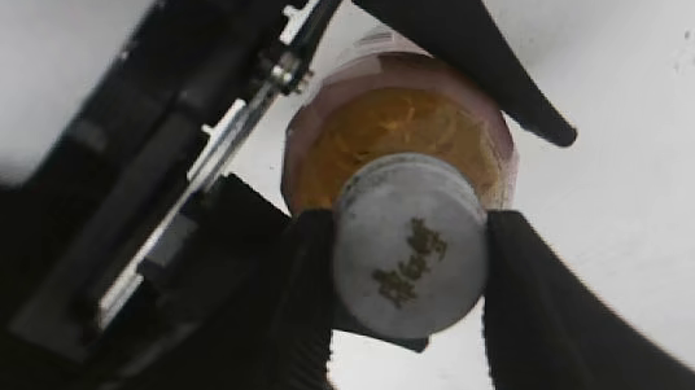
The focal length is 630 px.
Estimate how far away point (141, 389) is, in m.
0.068
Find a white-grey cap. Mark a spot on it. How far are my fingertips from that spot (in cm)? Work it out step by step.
Where the fingertips would meet: pixel (411, 260), depth ≈ 12.1 cm
White-grey cap: pixel (410, 241), depth ≈ 10.7 cm
Forward = object depth - fingertip depth = 10.7 - 12.1 = -1.4 cm
Right of the fingertips ≈ 0.0 cm
Down from the fingertips ≈ -0.6 cm
Total distance = √(forward² + right² + down²) = √((-1.4)² + 0.0² + (-0.6)²) = 1.5 cm
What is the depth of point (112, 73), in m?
0.113
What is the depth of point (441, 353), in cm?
34.6
